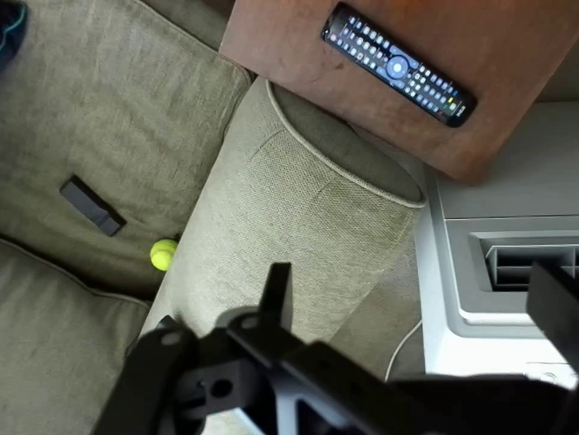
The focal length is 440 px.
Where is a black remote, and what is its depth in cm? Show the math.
Position in the image: (365, 44)
Edges: (387, 83), (409, 51)
Size in the image = √((409 − 387)² + (83 − 51)²) = 39 px
True size ≈ 4.7 cm
Depth = focal length × true size ÷ size in the image = 440 × 4.7 ÷ 39 = 53.0 cm
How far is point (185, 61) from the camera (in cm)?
72.7
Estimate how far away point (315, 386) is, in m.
0.085
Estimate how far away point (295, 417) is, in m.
0.098
